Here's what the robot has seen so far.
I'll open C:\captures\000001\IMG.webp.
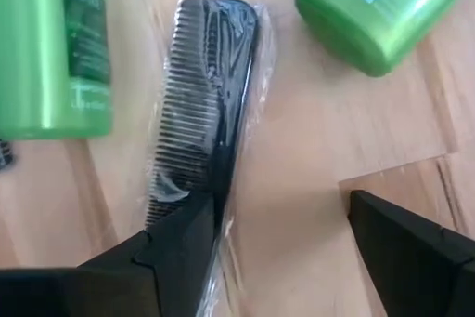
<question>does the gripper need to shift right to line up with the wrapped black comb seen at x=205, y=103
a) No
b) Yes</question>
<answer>a</answer>
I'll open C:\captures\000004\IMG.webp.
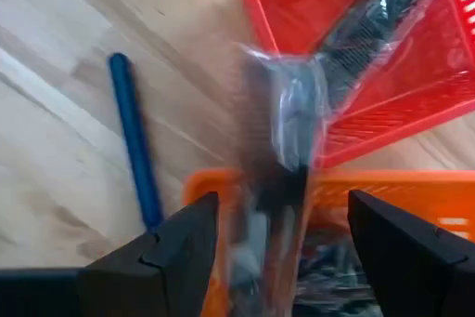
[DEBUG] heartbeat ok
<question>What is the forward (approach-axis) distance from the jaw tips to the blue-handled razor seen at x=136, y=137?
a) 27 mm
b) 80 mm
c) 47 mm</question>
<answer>c</answer>
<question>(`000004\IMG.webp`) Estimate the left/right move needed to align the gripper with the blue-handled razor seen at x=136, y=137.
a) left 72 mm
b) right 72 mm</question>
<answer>a</answer>
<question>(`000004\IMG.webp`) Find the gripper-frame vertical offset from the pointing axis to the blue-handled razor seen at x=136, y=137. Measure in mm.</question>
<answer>up 9 mm</answer>
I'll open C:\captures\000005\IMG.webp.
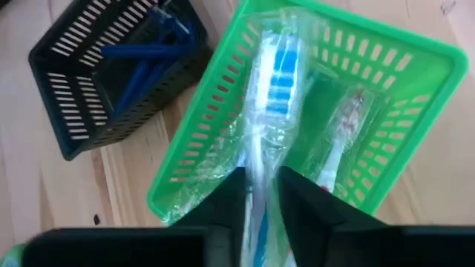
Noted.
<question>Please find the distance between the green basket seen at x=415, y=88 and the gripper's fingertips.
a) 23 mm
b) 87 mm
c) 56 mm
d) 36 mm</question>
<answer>b</answer>
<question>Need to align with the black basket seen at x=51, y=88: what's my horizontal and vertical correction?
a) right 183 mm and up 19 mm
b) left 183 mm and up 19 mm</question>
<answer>b</answer>
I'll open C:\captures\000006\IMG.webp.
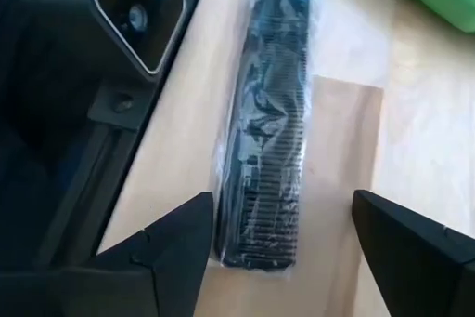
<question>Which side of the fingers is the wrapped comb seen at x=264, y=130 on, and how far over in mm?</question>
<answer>left 9 mm</answer>
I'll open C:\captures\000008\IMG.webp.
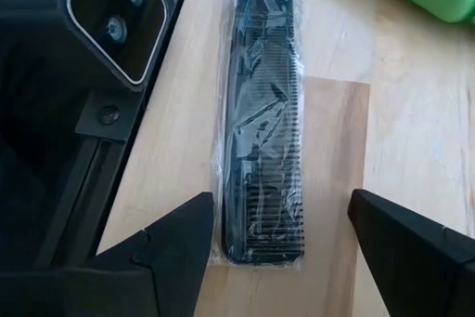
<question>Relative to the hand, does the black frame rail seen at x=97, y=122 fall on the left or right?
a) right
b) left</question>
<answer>b</answer>
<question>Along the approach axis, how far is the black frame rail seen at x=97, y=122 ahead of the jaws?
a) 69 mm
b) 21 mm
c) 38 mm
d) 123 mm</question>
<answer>b</answer>
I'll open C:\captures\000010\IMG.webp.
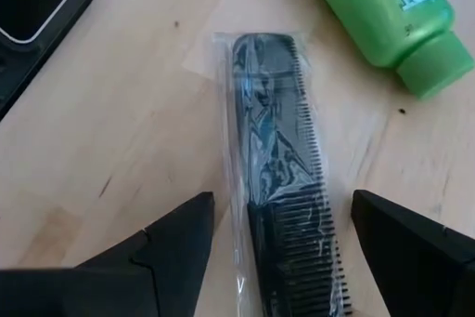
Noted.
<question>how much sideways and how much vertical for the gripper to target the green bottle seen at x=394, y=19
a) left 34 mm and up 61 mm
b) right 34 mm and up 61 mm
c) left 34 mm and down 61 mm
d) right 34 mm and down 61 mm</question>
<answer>b</answer>
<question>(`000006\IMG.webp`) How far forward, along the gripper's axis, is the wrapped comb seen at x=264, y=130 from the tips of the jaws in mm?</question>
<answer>23 mm</answer>
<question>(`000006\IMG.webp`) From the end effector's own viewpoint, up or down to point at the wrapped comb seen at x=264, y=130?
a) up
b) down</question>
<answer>a</answer>
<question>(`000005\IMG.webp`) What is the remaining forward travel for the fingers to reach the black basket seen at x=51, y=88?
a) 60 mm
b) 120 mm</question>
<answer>b</answer>
